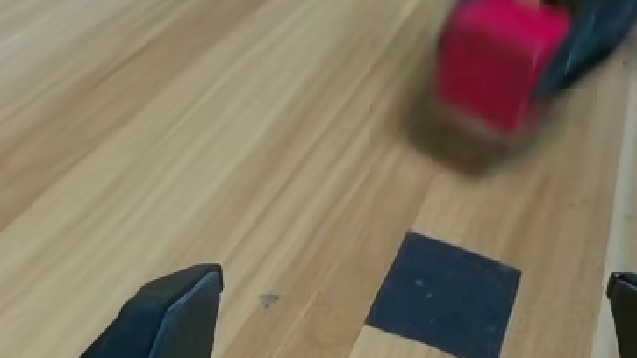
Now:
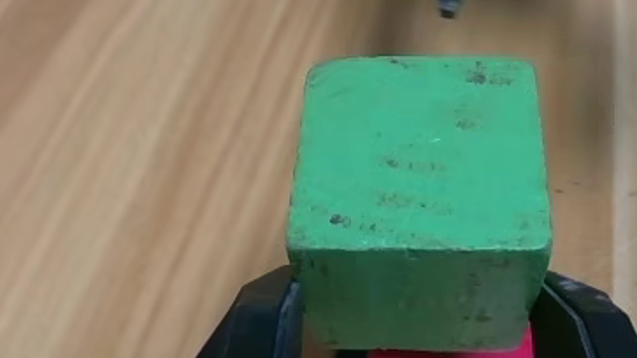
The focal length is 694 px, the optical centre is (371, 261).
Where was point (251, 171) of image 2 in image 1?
[341, 150]
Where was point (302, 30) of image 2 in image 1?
[390, 74]
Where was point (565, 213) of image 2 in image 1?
[574, 218]
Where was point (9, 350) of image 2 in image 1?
[149, 222]
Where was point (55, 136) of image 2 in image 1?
[198, 103]
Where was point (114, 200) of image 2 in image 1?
[238, 149]
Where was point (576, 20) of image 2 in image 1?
[599, 104]
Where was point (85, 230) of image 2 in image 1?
[213, 162]
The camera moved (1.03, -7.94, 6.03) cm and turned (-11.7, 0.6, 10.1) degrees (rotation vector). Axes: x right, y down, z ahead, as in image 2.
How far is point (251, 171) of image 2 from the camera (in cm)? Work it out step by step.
Same point in image 1: (341, 150)
Lens distortion: small
Without the rotation = (341, 150) rotated by (11.7, -0.6, -10.1) degrees = (299, 6)
Parallax in y = 6 - 171 = -165 px
Pixels from centre = 6 - 261 = -255 px
Depth = (focal length * move down - pixels from centre * move ahead) / parallax = (694 * (-7.94) - (-255) * 6.03) / (-165) = (-5510.36 - (-1537.65)) / (-165) = -3972.71 / (-165) = 24.1 cm
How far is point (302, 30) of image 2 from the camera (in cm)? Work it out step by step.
Same point in image 1: (390, 74)
Lens distortion: small
Without the rotation = (390, 74) rotated by (11.7, -0.6, -10.1) degrees = (335, -88)
Parallax in y = -88 - 30 = -118 px
Pixels from centre = -88 - 261 = -349 px
Depth = (focal length * move down - pixels from centre * move ahead) / parallax = (694 * (-7.94) - (-349) * 6.03) / (-118) = (-5510.36 - (-2104.47)) / (-118) = -3405.89 / (-118) = 28.9 cm
